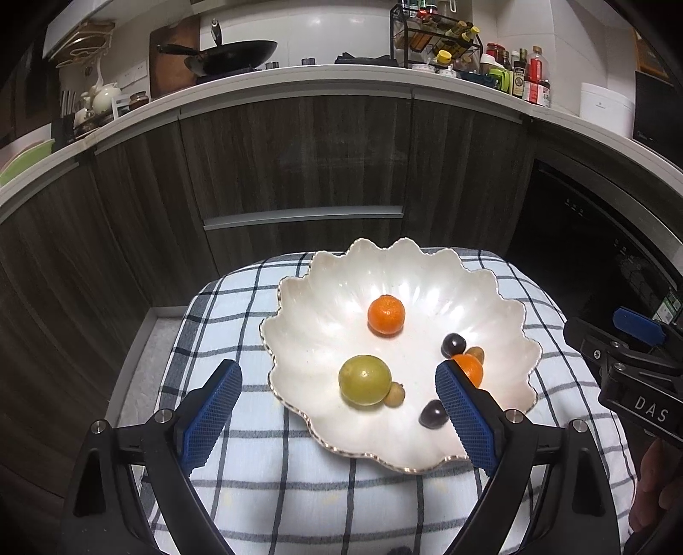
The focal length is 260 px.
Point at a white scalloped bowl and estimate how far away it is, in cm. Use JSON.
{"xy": [319, 328], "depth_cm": 30.4}
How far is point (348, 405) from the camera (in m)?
0.240
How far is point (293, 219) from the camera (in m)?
0.707
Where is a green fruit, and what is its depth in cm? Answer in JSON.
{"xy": [363, 374], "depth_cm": 22.1}
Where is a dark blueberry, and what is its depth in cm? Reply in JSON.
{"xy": [453, 343], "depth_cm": 26.7}
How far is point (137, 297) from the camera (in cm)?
80.9
